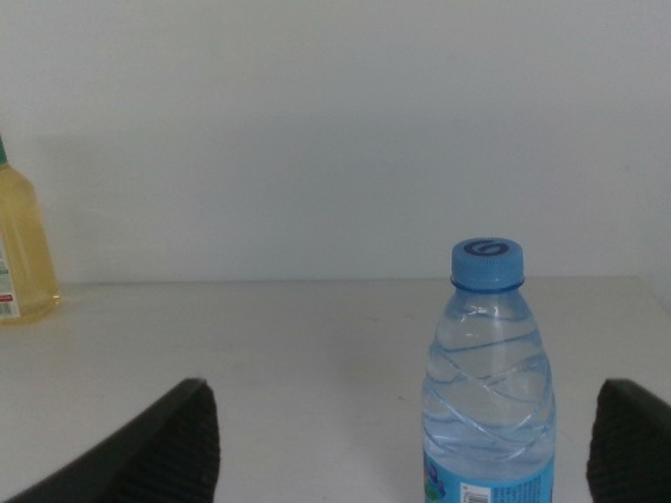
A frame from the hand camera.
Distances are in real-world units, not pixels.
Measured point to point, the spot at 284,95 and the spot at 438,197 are 18.0 centimeters apart.
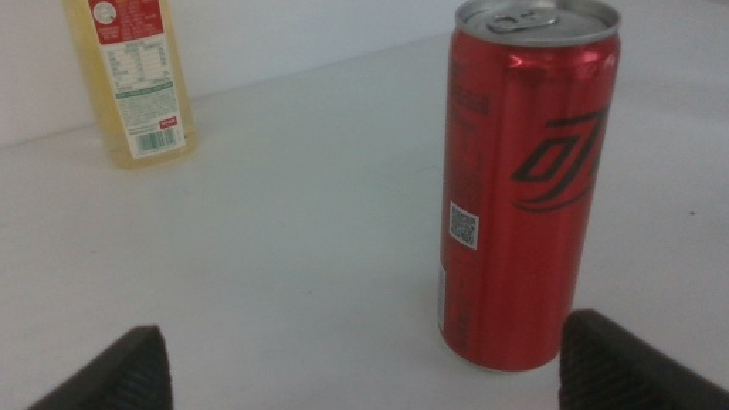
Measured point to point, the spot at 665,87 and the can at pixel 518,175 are 36.2 centimeters apart.
